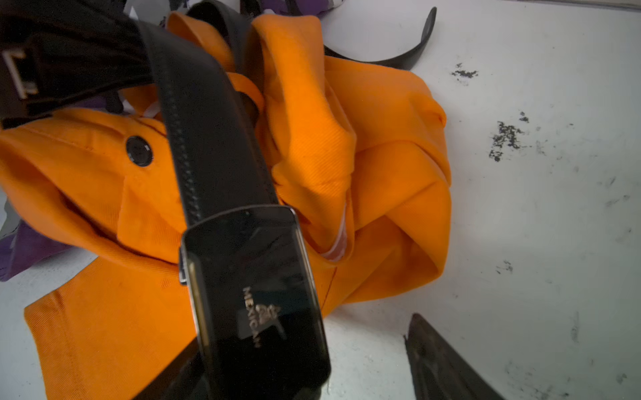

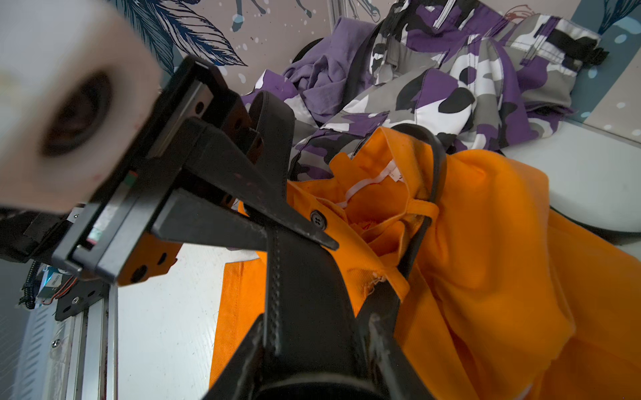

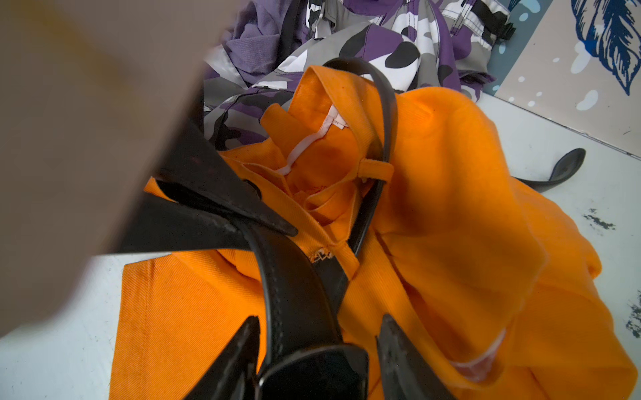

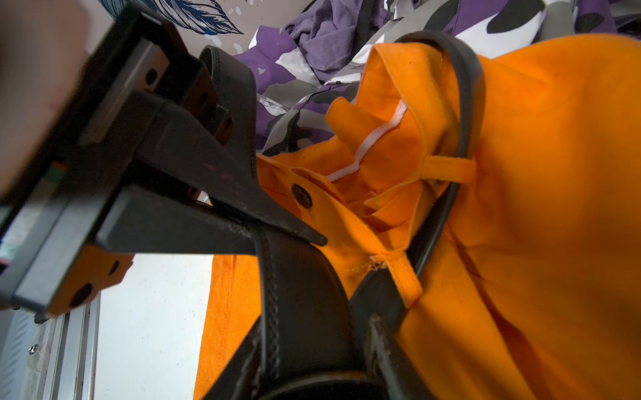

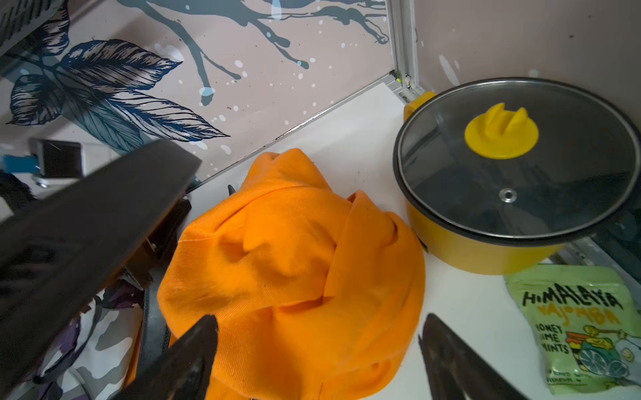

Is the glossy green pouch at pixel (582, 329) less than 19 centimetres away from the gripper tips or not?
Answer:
no
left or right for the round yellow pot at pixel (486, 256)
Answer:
right
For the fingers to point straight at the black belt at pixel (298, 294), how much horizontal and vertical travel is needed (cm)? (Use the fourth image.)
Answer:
left 0.8 centimetres / up 2.5 centimetres
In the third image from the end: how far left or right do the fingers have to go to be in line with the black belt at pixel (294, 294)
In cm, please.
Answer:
left 0.9 centimetres
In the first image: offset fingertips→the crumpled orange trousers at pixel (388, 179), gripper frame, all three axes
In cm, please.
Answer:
right 4.4 centimetres / up 3.2 centimetres / forward 7.4 centimetres
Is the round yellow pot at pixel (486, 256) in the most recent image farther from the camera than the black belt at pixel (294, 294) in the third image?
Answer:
yes
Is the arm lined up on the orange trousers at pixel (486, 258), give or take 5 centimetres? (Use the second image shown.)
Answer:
no
